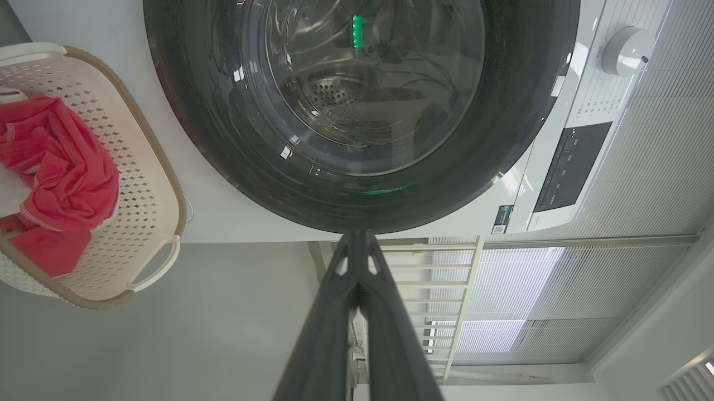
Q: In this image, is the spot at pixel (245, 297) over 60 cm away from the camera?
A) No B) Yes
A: B
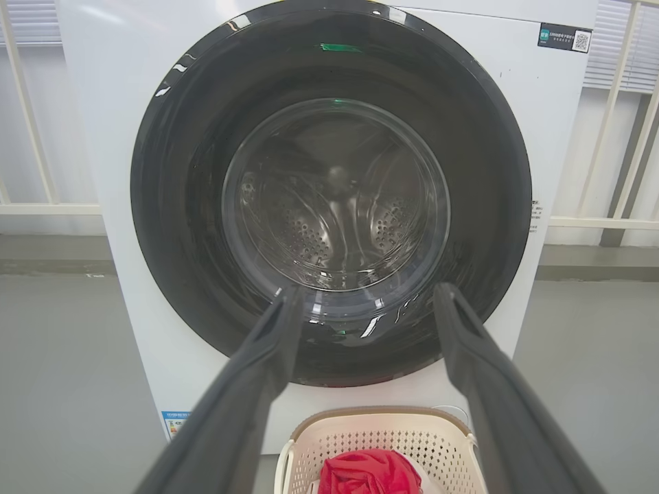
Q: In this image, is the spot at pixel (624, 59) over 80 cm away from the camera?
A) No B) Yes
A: B
